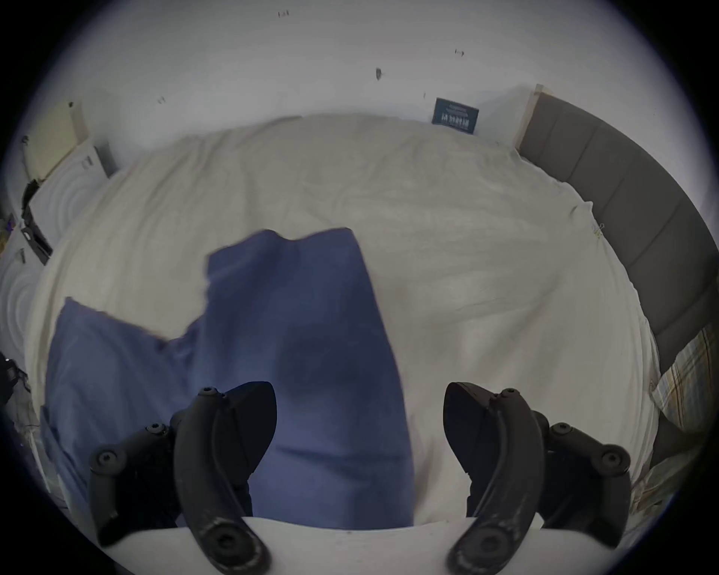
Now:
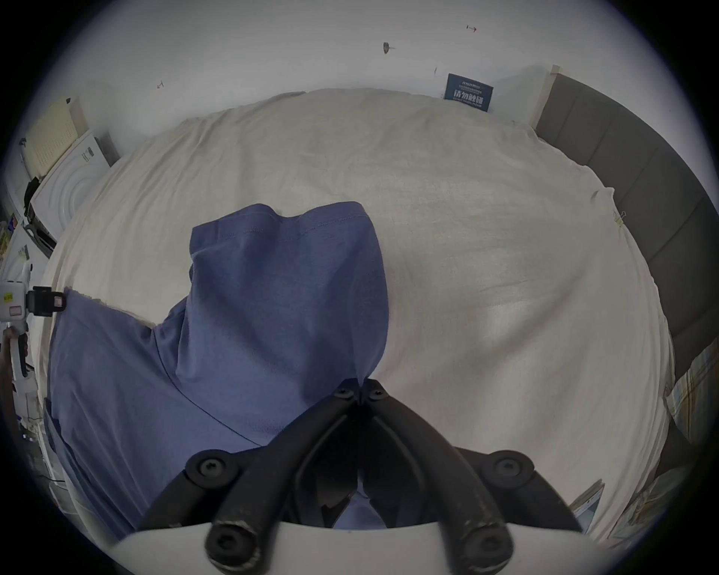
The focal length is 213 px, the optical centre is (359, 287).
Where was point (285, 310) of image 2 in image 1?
[294, 326]
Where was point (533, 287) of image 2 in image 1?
[507, 302]
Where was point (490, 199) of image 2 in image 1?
[470, 226]
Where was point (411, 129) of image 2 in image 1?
[401, 159]
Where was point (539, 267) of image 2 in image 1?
[514, 284]
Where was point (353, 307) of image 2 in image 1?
[351, 323]
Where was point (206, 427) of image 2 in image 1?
hidden
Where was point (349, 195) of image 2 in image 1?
[346, 226]
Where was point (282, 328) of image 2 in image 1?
[292, 341]
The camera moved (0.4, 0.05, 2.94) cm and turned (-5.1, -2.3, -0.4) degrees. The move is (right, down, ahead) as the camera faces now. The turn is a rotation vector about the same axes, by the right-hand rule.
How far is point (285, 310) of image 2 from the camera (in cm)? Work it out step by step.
Same point in image 1: (294, 326)
Lens distortion: small
Corrected for the turn = (294, 326) rotated by (5.1, 2.3, 0.4) degrees = (304, 306)
Shift in x = 304 - 285 = 19 px
Pixels from centre = 304 - 359 = -55 px
Depth = (focal length * move right - pixels from centre * move ahead) / shift = (213 * 0.4 - (-55) * 2.94) / 19 = (85.2 - (-161.7)) / 19 = 246.9 / 19 = 13.0 cm
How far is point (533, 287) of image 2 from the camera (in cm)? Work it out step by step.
Same point in image 1: (507, 302)
Lens distortion: too large to triangulate
Depth ≈ 14.5 cm
